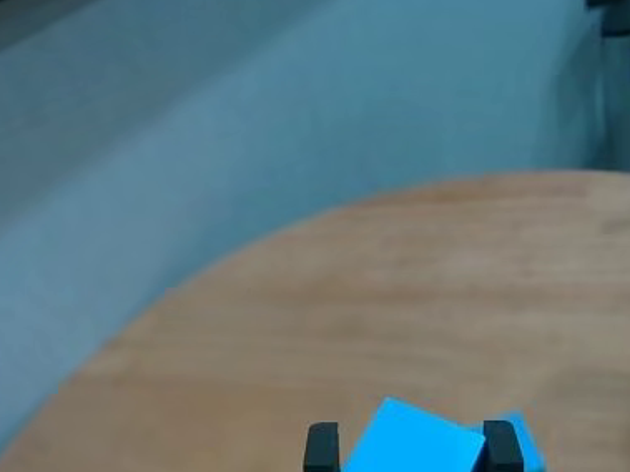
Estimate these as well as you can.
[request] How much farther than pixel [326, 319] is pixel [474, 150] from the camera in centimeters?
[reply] 48.9 cm.
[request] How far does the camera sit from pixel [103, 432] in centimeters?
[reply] 43.2 cm.
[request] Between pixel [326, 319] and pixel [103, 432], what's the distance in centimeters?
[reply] 16.3 cm.
